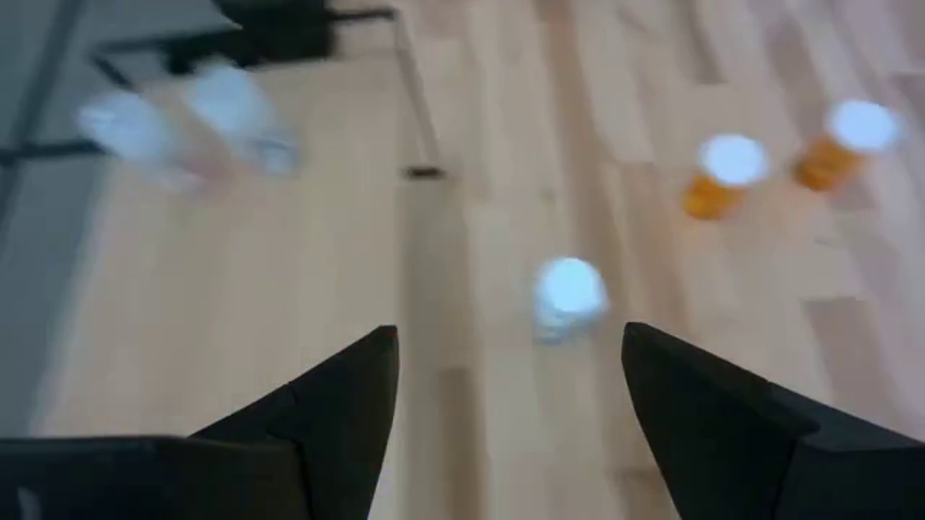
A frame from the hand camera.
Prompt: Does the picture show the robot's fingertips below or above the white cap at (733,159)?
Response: Below.

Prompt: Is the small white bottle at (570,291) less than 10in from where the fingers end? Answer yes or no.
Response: Yes.

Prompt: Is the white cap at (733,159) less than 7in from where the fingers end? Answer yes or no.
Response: No.

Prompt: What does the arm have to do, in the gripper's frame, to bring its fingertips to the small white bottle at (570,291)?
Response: 2.3in right, 2.6in down, 7.4in forward.

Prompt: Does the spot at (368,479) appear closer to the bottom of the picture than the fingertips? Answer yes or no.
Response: Yes.

